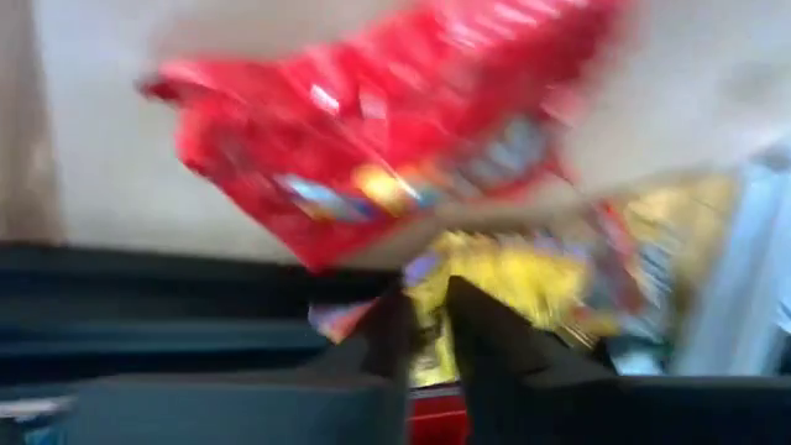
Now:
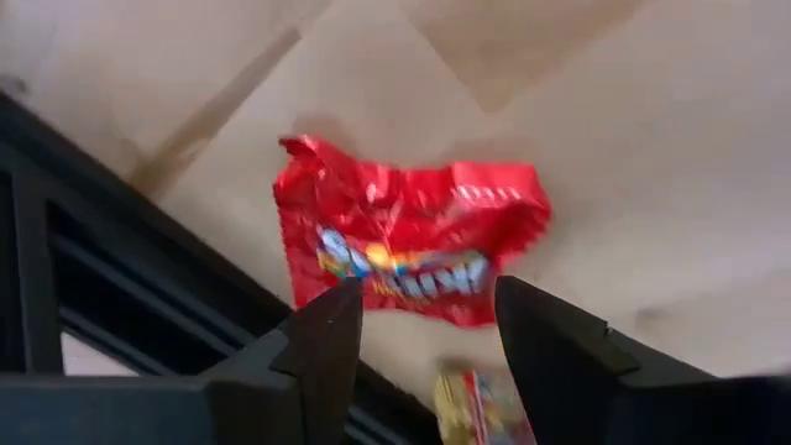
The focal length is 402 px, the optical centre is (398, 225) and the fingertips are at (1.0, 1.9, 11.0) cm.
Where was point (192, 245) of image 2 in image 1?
[151, 268]
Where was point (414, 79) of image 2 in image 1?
out of view
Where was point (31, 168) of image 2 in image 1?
out of view
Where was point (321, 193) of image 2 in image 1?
[252, 137]
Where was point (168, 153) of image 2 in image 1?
[19, 181]
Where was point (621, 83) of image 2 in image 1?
out of view
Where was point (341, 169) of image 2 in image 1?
[259, 89]
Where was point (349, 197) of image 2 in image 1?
[292, 124]
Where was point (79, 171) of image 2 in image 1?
out of view
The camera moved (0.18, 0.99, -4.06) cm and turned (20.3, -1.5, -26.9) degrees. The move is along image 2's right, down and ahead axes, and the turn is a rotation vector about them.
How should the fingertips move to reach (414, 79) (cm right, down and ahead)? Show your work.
In image 1: out of view, so can't triangulate
Depth by eye ≈ 10.8 cm
Right of the camera = (x − centre x) × depth / focal length = (414 − 398) × 10.8 / 402 = 0.4 cm
Down from the camera = (y − centre y) × depth / focal length = (79 − 225) × 10.8 / 402 = -3.9 cm
Offset = (right, down, depth) − fingertips = (0.4, -3.9, 10.8) − (1.0, 1.9, 11.0) = (-0.6, -5.8, -0.2) cm
Would the fingertips close on that exact spot? no
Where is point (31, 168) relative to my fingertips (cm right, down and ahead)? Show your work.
In image 1: out of view, so can't triangulate
Depth by eye ≈ 11.7 cm
Right of the camera = (x − centre x) × depth / focal length = (31 − 398) × 11.7 / 402 = -10.7 cm
Down from the camera = (y − centre y) × depth / focal length = (168 − 225) × 11.7 / 402 = -1.7 cm
Offset = (right, down, depth) − fingertips = (-10.7, -1.7, 11.7) − (1.0, 1.9, 11.0) = (-11.7, -3.6, 0.7) cm
Would the fingertips close on that exact spot? no
